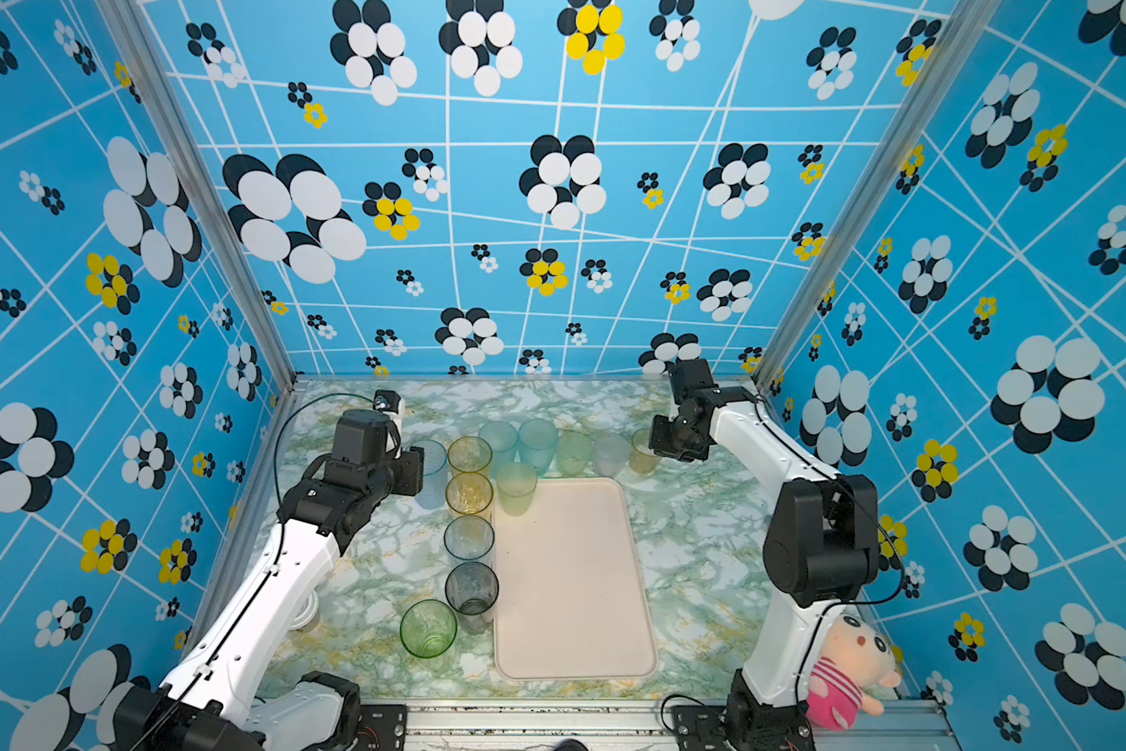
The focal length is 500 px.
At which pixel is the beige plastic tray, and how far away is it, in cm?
(575, 603), 87.4 cm
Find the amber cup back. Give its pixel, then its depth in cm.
(478, 455), 97.4 cm
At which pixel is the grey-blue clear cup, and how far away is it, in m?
(474, 537), 0.852 m
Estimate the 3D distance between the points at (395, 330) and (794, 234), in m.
0.862
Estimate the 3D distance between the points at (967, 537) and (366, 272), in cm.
112.5
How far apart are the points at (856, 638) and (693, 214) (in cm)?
77.4
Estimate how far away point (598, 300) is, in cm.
110.9
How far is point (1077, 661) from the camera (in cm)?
59.2
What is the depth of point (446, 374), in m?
1.284
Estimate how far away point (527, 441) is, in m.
0.971
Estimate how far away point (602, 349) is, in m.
1.214
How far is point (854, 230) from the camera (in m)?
0.927
